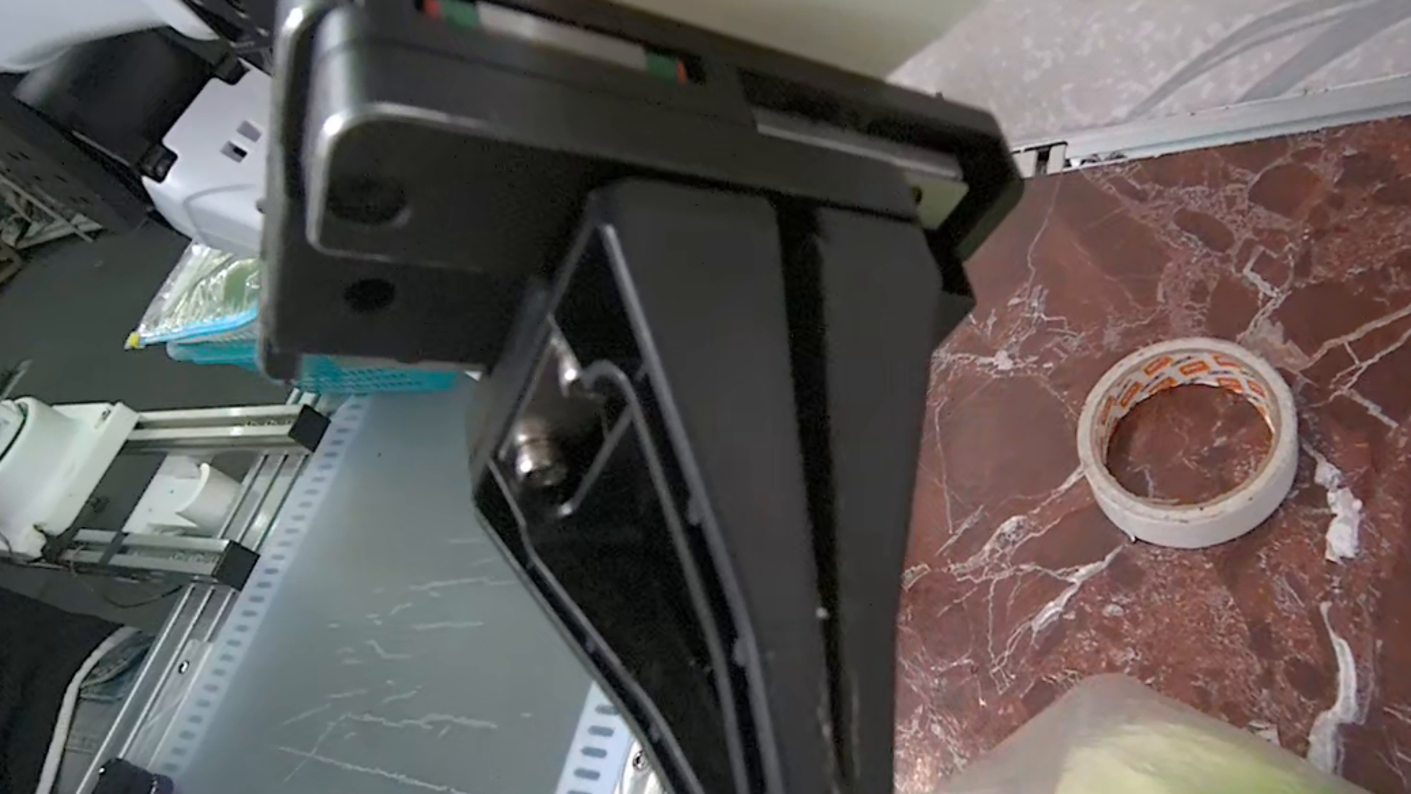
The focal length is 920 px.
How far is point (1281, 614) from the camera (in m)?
0.39
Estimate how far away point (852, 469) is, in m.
0.11
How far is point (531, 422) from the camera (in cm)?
12.5
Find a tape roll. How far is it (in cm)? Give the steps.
Position in the image: (1198, 360)
Endpoints: (1188, 338), (1188, 548)
Size in the image = 548 − 338 = 210 px
Actual size ≈ 9.8 cm
Distance from the camera = focal length × actual size ÷ size in the image = 920 × 9.8 ÷ 210 = 42.9 cm
